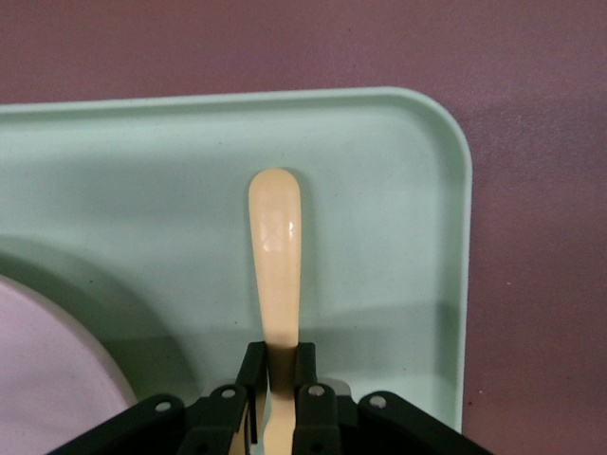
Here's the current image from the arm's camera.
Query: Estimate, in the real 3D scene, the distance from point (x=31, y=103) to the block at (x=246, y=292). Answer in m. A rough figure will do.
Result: Not in the image.
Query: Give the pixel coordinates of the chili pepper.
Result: Not in frame.
